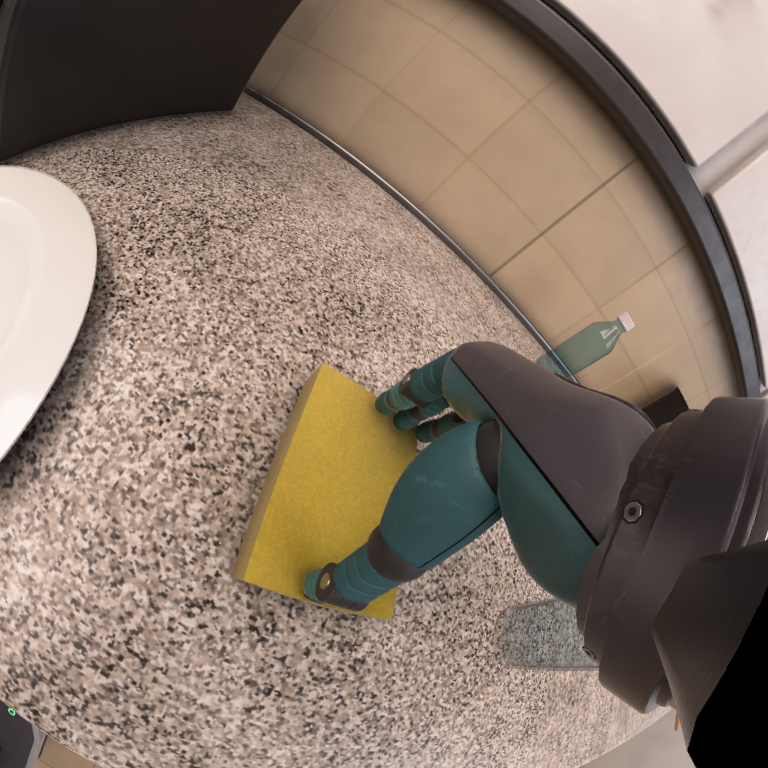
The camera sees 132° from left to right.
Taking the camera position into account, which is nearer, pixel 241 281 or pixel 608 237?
pixel 241 281

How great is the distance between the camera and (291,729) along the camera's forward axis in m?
0.10

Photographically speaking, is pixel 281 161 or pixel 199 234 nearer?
pixel 199 234

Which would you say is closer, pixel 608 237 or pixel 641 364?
pixel 608 237

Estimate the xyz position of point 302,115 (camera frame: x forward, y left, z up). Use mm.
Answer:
(445, 145, 478)

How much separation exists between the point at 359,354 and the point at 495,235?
15.65 inches

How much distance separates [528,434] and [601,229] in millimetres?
565

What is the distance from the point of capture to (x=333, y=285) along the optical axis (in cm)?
28.5

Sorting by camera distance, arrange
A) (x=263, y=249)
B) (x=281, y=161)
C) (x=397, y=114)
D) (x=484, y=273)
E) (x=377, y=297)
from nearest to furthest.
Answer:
1. (x=263, y=249)
2. (x=377, y=297)
3. (x=281, y=161)
4. (x=397, y=114)
5. (x=484, y=273)

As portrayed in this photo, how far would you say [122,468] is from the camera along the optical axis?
0.12m

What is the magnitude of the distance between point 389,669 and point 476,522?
0.15 metres

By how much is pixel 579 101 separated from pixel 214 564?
0.67 m

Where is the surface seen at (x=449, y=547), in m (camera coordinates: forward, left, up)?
(0.083, -0.018, -0.045)

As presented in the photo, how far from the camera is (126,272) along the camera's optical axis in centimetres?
16.2

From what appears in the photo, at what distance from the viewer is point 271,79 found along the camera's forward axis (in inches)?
15.77

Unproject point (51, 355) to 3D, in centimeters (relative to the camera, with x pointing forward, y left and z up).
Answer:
(10.1, 15.8, 1.4)

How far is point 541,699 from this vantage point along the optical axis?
0.614ft

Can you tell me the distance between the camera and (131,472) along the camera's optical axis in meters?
0.12

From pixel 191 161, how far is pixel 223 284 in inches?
7.09

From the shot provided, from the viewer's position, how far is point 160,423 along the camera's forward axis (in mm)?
143

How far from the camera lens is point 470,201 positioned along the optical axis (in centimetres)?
48.4

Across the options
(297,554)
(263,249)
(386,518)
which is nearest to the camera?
(386,518)

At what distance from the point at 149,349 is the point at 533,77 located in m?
0.59
